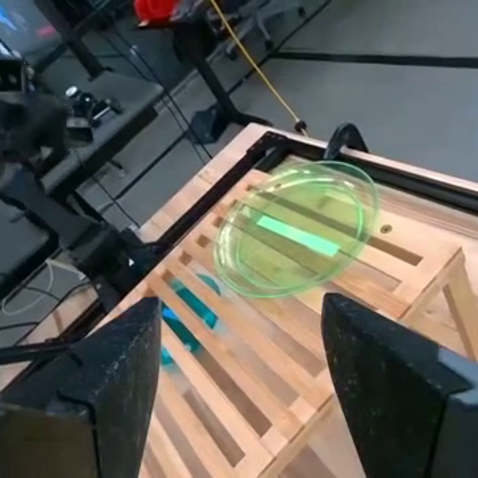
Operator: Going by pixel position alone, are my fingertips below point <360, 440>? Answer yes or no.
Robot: no
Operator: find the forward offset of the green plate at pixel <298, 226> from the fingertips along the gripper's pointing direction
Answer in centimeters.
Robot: 28.4 cm
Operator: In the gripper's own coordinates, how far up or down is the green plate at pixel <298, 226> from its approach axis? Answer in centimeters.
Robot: down 7.4 cm
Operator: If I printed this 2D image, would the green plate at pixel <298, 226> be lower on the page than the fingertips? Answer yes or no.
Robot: no
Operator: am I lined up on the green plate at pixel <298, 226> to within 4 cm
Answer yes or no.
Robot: no
